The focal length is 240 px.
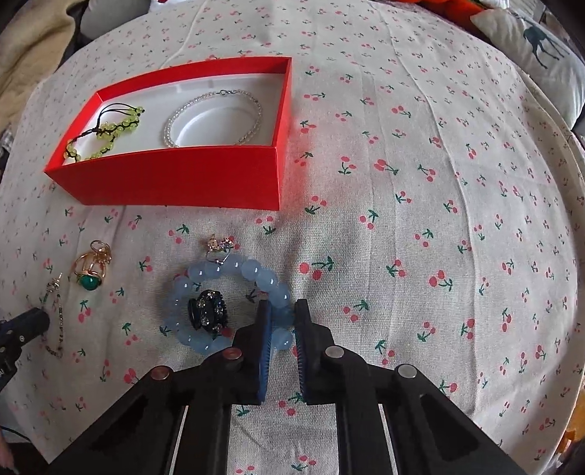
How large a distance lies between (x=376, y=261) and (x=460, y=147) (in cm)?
14.7

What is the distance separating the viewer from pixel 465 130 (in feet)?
0.565

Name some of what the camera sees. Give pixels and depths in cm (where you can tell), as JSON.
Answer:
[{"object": "deer-print pillow", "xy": [538, 52]}, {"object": "blue bead bracelet", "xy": [229, 271]}, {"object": "small gold earring", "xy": [212, 246], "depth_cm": 13.5}, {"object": "black sparkly clip", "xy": [208, 310], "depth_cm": 11.6}, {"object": "beige towel", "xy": [17, 52]}, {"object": "pearl bracelet", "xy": [213, 115]}]

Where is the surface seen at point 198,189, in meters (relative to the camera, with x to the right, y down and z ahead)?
(-0.053, -0.027, 0.126)

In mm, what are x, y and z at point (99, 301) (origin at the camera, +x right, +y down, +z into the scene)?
(-134, 43, 119)

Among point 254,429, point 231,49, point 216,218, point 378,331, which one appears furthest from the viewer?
point 231,49

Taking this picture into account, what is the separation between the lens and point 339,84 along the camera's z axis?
0.184m

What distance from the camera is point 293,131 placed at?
16.6cm

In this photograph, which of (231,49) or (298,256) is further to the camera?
(231,49)

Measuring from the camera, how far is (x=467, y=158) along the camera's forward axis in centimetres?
15.9

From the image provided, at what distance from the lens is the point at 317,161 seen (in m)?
0.155

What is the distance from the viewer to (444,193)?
0.145 metres

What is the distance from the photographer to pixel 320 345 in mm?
78

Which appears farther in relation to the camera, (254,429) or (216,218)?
(216,218)

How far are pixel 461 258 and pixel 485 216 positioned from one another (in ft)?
0.163

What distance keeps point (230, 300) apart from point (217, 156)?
76mm

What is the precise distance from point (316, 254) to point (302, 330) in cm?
5.1

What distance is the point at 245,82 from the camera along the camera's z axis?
5.37 inches
